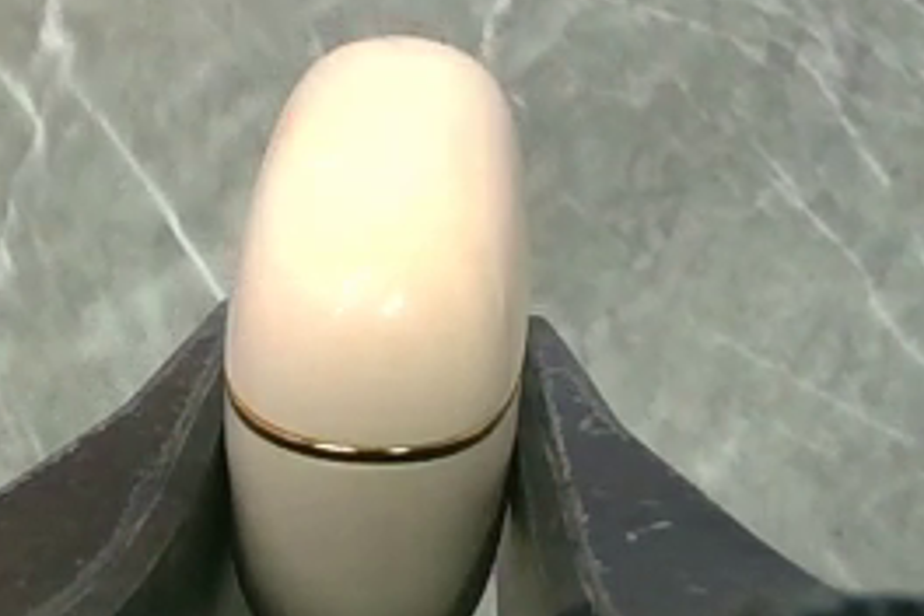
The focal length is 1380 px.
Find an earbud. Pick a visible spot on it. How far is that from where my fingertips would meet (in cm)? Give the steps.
Where the fingertips would meet: pixel (395, 339), depth ≈ 14.9 cm
Earbud: pixel (379, 264), depth ≈ 10.1 cm
Forward = object depth - fingertip depth = 10.1 - 14.9 = -4.8 cm
Right of the fingertips ≈ 0.1 cm
Down from the fingertips ≈ -1.1 cm
Total distance = √(forward² + right² + down²) = √((-4.8)² + 0.1² + (-1.1)²) = 4.9 cm
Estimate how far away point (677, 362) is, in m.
0.477
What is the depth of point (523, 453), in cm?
10.8
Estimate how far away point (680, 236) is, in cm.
52.2
